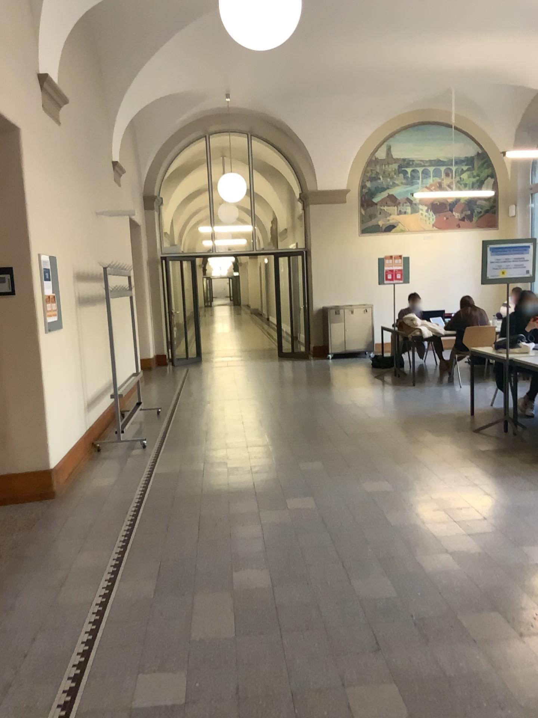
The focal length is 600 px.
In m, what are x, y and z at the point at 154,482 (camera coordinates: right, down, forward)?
(-0.88, 1.01, 4.61)

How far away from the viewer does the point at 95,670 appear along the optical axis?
2416mm

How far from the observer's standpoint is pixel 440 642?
2492 millimetres

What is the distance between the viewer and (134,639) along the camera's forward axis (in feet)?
8.56

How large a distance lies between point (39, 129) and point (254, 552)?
374cm

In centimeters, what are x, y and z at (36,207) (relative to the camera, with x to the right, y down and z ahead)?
(-181, -112, 468)

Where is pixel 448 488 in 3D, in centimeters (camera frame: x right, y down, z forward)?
(128, 97, 422)

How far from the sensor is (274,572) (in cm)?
314

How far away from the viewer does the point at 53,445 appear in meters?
4.76

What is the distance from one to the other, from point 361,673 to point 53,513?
8.36 ft

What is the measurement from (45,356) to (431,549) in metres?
3.09

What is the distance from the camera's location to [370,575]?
3.06m

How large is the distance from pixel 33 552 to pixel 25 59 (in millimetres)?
3411

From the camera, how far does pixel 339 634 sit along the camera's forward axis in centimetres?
258

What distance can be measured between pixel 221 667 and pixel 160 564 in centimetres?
100

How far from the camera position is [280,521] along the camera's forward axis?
379 centimetres

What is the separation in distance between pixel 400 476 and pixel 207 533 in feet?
5.29

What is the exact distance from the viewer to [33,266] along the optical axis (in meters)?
4.47
